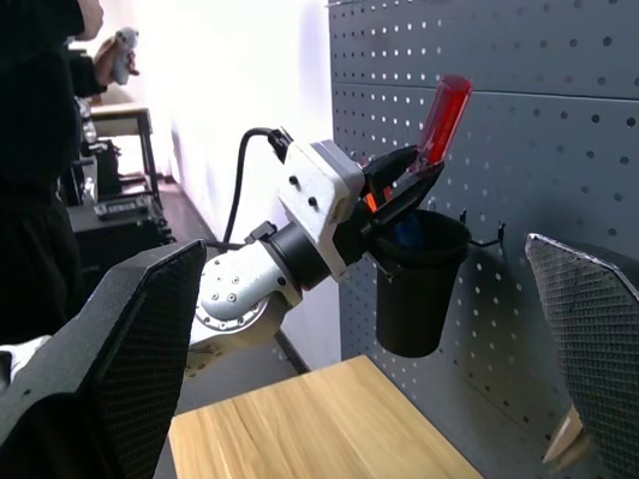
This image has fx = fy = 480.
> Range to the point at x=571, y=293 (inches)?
3.4 in
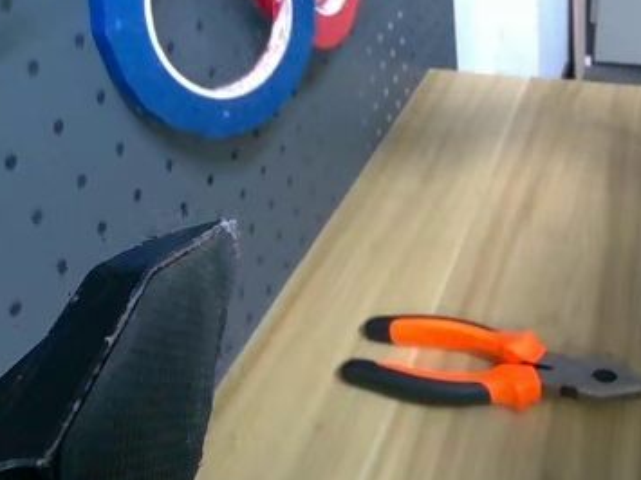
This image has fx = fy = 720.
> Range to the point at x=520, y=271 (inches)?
16.7 in
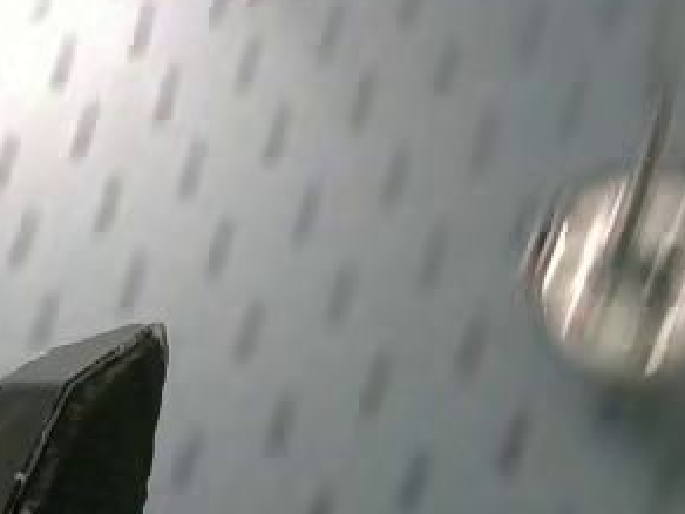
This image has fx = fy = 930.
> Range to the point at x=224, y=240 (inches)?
9.8 in
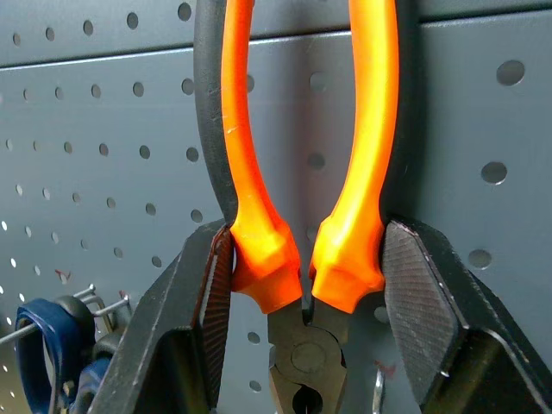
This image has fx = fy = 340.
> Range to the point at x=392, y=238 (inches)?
3.3 in
